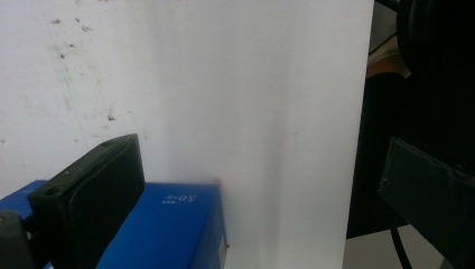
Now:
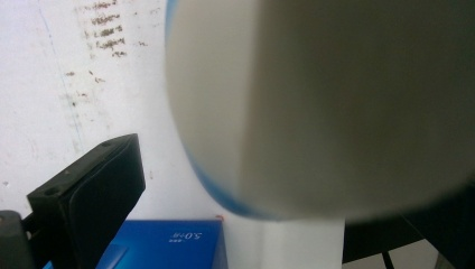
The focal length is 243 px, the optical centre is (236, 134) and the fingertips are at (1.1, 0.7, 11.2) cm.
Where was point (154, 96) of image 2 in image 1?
[145, 47]
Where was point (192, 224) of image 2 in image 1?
[187, 187]
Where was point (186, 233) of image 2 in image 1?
[180, 195]
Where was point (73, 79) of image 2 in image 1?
[59, 27]
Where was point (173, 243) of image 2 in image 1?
[165, 205]
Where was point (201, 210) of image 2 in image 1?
[197, 173]
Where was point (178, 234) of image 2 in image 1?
[172, 196]
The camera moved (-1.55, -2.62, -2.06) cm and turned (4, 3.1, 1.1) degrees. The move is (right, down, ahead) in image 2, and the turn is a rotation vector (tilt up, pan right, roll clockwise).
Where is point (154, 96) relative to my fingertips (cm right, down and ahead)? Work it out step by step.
Same point in image 1: (145, 47)
Lens distortion: small
Without the rotation = (145, 47) rotated by (-4, -3.1, -1.1) degrees = (130, 66)
Shift in y = 66 - 96 = -30 px
Pixels from centre = 66 - 134 = -68 px
Depth = (focal length * move down - pixels from centre * move ahead) / shift = (243 * (-2.62) - (-68) * (-2.06)) / (-30) = (-636.66 - 140.08) / (-30) = -776.74 / (-30) = 25.9 cm
Right of the camera = (x - centre x) * depth / focal length = (154 - 236) * 25.9 / 243 = -8.7 cm
Down from the camera = (y - centre y) * depth / focal length = (96 - 134) * 25.9 / 243 = -4.1 cm
Offset = (right, down, depth) - fingertips = (-8.7, -4.1, 25.9) - (1.1, 0.7, 11.2) = (-9.8, -4.8, 14.7) cm
Between the fingers? no
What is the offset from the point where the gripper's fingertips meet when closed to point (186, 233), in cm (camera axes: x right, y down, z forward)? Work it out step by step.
Same point in image 1: (180, 195)
Lens distortion: small
Without the rotation = (180, 195) rotated by (-4, -3.1, -1.1) degrees = (166, 216)
Shift in x = 166 - 186 = -20 px
Pixels from centre = 166 - 236 = -70 px
Depth = (focal length * move right - pixels from centre * move ahead) / shift = (243 * (-1.55) - (-70) * (-2.06)) / (-20) = (-376.65 - 144.2) / (-20) = -520.85 / (-20) = 26.0 cm
Right of the camera = (x - centre x) * depth / focal length = (186 - 236) * 26.0 / 243 = -5.3 cm
Down from the camera = (y - centre y) * depth / focal length = (233 - 134) * 26.0 / 243 = 10.6 cm
Offset = (right, down, depth) - fingertips = (-5.3, 10.6, 26.0) - (1.1, 0.7, 11.2) = (-6.4, 9.9, 14.8) cm
Between the fingers? no
